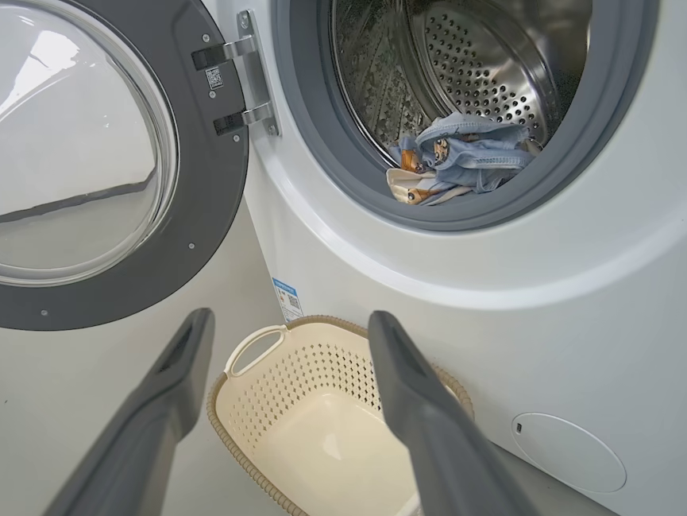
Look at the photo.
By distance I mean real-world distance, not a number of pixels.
Q: Any idea how far point (302, 153) is from point (409, 151)? A rough figure will do.
A: 12 centimeters.
Q: Give me the depth of point (369, 110). A rough figure will do.
A: 47 centimeters.
Q: is point (222, 39) nearer to camera compared to point (600, 180)
A: No.
Q: Can you tell me whether point (409, 151) or point (482, 304) is closer to the camera?
A: Point (482, 304).
Q: Tell me the distance from the camera to point (302, 153). A rough figure will do.
A: 45 centimeters.
Q: Straight-line distance, point (546, 352) to point (482, 304)? A rough figure will do.
A: 6 centimeters.
